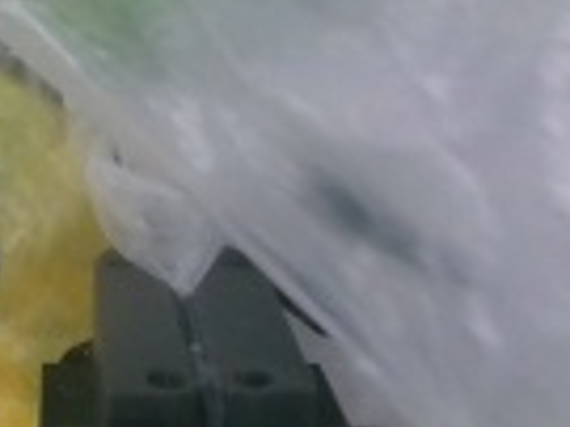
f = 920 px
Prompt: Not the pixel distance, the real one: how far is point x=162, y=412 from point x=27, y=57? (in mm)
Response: About 83mm.

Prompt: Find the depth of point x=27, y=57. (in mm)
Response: About 145mm.

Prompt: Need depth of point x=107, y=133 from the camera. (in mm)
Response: About 143mm.

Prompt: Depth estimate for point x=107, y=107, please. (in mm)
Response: About 146mm.

